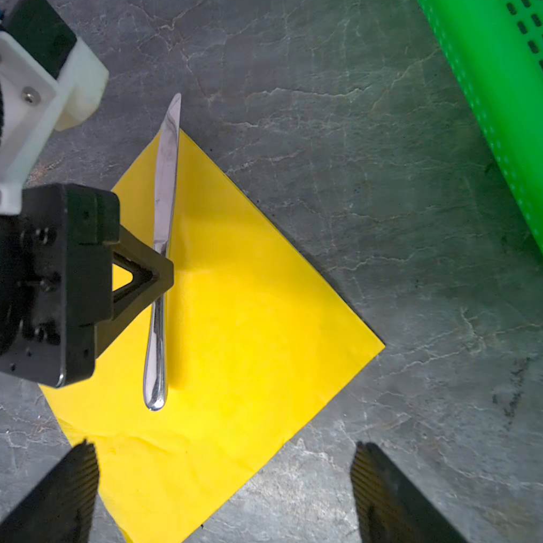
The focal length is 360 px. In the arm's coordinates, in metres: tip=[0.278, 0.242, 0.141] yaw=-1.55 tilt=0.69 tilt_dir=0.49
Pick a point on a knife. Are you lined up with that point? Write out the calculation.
Knife: pixel (156, 387)
Going straight down, the gripper lands at: (294, 379)
Error right in the image ≈ -0.090 m
Error up in the image ≈ -0.009 m
Image right, in the arm's axes = (cos(yaw), sin(yaw)) = (cos(-1.55), sin(-1.55)) = (0.021, -1.000)
Image up, in the arm's axes = (-sin(yaw), cos(yaw)) = (1.000, 0.021)
Move = error right × image right + error up × image up = -0.090 × (0.021, -1.000) + (-0.009) × (1.000, 0.021) = (-0.011, 0.090) m
Target = tip + move = (0.278, 0.242) + (-0.011, 0.090) = (0.267, 0.332) m
Length of the move = √((-0.011)² + 0.090²) = 0.091 m
Lined up (within 0.02 m)? 0.091 ≥ 0.02, so no
